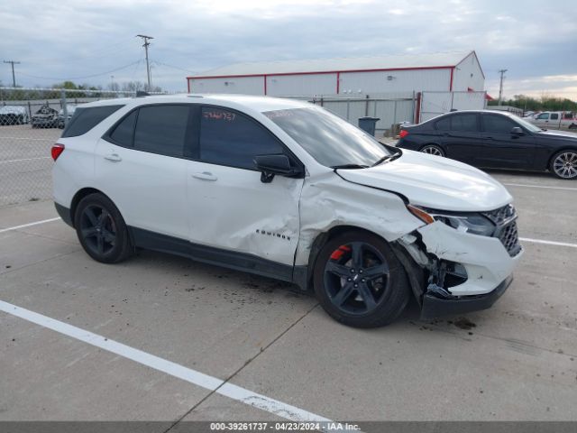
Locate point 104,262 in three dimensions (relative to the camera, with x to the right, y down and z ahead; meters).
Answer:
(-2.04, 0.51, 5.27)

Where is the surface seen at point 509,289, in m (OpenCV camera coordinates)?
(2.11, 0.69, 4.55)

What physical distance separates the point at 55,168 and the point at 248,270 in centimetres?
282

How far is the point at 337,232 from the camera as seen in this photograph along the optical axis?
3795 millimetres

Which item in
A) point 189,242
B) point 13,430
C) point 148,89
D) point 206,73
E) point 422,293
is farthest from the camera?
point 206,73

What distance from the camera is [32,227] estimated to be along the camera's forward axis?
6812 mm

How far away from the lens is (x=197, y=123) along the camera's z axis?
4492 millimetres

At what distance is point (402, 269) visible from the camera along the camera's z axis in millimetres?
3520

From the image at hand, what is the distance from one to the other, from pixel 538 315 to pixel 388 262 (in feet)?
5.03

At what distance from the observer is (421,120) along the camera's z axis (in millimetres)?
27062

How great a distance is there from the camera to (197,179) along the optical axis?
14.3ft

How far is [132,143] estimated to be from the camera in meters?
4.89

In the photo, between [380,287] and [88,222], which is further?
[88,222]

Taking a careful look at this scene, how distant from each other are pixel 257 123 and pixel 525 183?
8.03 m

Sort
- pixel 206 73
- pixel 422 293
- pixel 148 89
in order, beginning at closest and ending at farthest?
pixel 422 293 < pixel 148 89 < pixel 206 73

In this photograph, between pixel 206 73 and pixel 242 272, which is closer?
pixel 242 272

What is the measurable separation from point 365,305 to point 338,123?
6.59 ft

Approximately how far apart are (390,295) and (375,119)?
41.6ft

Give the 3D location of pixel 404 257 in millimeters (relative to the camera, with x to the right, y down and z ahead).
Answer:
(846, 300, 3482)

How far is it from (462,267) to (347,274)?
85 centimetres

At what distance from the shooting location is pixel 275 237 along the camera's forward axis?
4016 mm

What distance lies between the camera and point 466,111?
11508 millimetres

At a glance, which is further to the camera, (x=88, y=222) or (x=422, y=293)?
(x=88, y=222)
